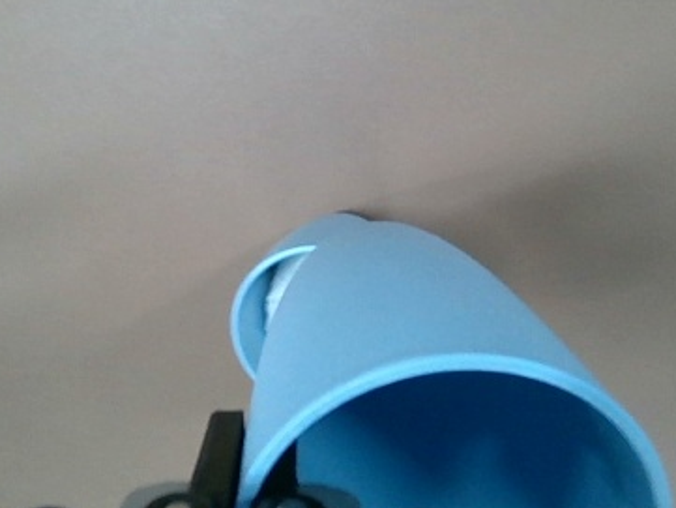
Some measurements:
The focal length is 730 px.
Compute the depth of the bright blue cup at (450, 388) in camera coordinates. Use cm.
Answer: About 21.7 cm.
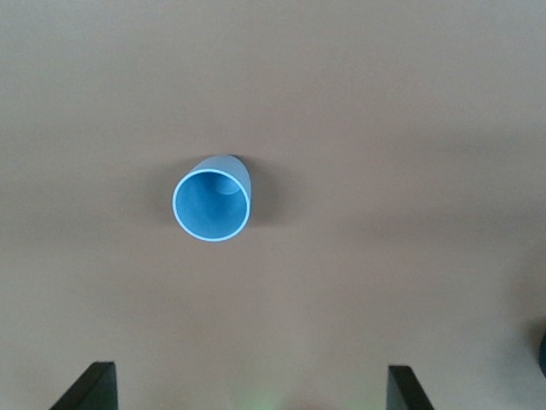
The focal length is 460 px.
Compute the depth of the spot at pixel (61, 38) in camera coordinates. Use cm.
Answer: About 51.5 cm.
